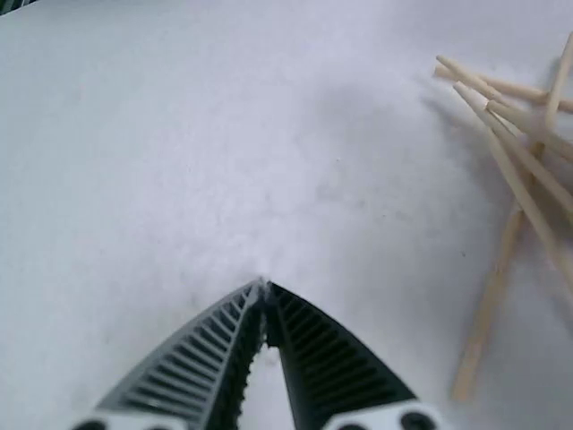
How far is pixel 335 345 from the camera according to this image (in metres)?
0.10

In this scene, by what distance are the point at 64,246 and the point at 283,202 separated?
14.9 centimetres

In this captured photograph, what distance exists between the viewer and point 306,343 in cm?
10.3

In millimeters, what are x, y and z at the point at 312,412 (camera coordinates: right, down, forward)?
(5, 39, 82)

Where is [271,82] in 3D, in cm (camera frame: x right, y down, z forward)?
(-1.1, -8.8, 26.7)

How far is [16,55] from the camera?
1.250 feet

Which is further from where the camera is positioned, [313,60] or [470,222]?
[313,60]

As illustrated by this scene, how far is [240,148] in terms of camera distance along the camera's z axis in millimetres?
251

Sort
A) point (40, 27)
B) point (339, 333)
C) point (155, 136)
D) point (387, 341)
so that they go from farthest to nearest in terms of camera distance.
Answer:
point (40, 27) → point (155, 136) → point (387, 341) → point (339, 333)

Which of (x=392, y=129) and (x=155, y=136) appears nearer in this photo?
(x=392, y=129)

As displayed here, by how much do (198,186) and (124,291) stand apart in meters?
0.07

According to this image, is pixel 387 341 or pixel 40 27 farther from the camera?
pixel 40 27

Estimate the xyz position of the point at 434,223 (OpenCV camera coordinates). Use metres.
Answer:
(0.071, 0.003, 0.195)

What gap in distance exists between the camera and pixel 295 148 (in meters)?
0.24

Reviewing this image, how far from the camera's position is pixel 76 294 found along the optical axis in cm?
24.3

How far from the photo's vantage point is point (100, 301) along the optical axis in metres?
0.23

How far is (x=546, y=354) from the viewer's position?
160 mm

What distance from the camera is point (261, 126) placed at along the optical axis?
9.98 inches

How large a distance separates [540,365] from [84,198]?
272 mm

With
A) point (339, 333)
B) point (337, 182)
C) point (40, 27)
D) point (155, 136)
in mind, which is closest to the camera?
point (339, 333)

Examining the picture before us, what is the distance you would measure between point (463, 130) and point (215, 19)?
209 mm

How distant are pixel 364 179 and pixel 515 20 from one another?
0.13m

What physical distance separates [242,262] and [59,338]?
0.12 meters
